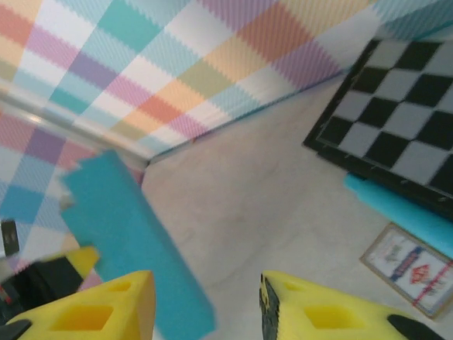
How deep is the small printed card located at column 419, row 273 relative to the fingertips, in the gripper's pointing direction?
16.4 cm

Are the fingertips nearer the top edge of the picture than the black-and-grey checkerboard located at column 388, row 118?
no

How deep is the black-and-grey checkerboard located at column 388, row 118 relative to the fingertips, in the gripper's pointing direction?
29.6 cm

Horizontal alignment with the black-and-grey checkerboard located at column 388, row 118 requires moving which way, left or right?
right

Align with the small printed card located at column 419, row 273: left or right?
right

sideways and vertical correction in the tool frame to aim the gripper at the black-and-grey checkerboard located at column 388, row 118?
right: 22.7 cm, down: 3.3 cm

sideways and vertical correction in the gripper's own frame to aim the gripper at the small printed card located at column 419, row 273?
right: 22.1 cm, down: 15.7 cm

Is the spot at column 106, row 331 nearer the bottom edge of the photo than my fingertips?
yes

